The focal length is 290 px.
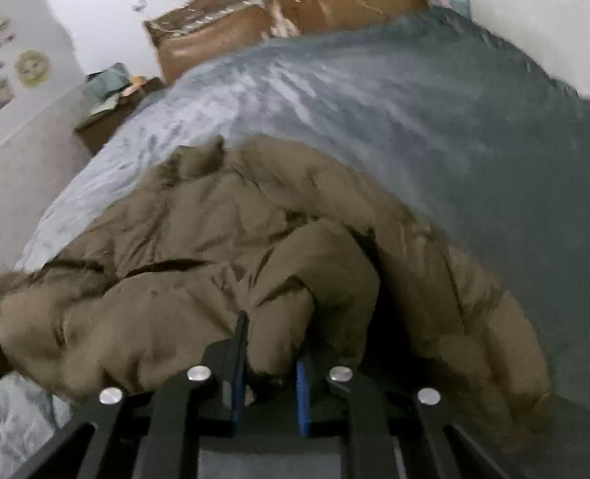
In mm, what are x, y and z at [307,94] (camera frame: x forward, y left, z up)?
(782, -45, 423)

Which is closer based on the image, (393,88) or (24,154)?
(393,88)

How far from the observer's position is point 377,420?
0.187ft

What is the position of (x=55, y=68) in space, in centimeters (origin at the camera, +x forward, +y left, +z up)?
(133.9, 173.8, 131.3)

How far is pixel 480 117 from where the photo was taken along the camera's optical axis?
484 mm

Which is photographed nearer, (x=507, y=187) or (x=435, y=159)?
(x=507, y=187)

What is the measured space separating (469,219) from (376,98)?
451 mm

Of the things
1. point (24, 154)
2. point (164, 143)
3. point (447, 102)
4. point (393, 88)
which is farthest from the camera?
point (24, 154)

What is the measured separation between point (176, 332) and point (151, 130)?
1081 mm

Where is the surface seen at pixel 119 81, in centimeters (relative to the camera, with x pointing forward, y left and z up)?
(164.6, 126.4, 119.2)

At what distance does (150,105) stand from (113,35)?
3.221 feet

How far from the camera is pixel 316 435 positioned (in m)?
0.06

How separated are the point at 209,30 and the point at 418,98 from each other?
1520mm

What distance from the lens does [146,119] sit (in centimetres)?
115.3

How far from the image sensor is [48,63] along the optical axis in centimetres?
126.5

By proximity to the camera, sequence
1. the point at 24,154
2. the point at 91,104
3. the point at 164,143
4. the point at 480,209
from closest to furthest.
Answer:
1. the point at 480,209
2. the point at 164,143
3. the point at 24,154
4. the point at 91,104

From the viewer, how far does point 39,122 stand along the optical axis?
4.201ft

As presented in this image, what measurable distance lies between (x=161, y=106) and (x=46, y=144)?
1017mm

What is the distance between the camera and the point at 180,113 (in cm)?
103.3

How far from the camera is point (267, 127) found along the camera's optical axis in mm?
688

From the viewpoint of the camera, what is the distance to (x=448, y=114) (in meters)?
0.52

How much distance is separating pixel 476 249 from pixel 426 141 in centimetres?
25.5

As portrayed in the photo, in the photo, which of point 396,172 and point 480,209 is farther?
point 396,172
